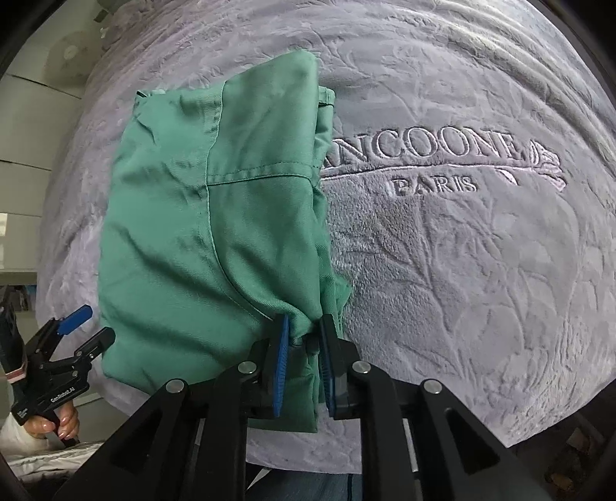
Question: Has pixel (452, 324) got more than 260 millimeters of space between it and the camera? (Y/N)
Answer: N

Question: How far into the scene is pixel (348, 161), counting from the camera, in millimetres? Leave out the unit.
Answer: 153

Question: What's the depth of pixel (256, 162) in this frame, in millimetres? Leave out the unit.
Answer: 132

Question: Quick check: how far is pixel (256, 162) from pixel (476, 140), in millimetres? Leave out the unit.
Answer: 163

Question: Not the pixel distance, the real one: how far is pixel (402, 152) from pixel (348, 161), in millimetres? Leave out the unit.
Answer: 39

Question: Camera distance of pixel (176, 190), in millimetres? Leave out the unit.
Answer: 159

